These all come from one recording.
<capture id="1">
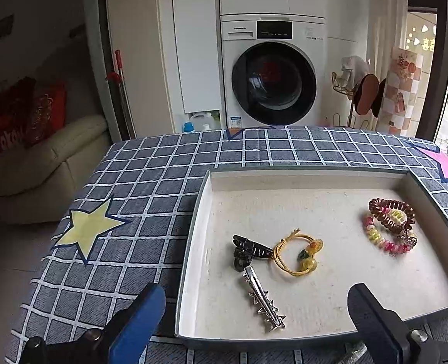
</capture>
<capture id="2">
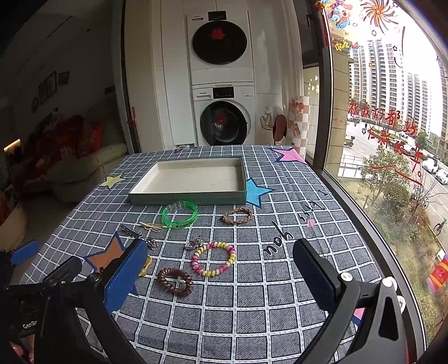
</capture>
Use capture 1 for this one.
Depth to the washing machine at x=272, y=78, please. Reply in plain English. From the lens, the washing machine at x=272, y=78 is about 1206 mm away.
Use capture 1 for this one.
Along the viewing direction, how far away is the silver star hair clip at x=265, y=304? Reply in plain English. The camera sees the silver star hair clip at x=265, y=304 at a depth of 172 mm.
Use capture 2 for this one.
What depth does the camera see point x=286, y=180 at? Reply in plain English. The camera depth at point x=286, y=180 is 453 mm.
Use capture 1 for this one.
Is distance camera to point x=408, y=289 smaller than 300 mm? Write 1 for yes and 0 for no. 1
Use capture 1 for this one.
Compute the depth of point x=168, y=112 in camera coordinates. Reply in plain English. From the look of it, point x=168, y=112 is 1138 mm from the camera.
